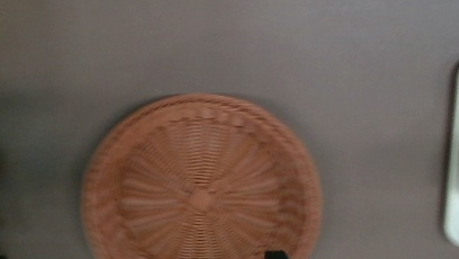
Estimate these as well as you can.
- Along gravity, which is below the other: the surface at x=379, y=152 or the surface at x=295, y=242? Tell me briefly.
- The surface at x=379, y=152 is lower.
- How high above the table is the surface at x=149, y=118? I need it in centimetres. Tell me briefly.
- Its height is 4.9 centimeters.
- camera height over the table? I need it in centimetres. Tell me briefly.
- The camera is at 56.0 centimeters.
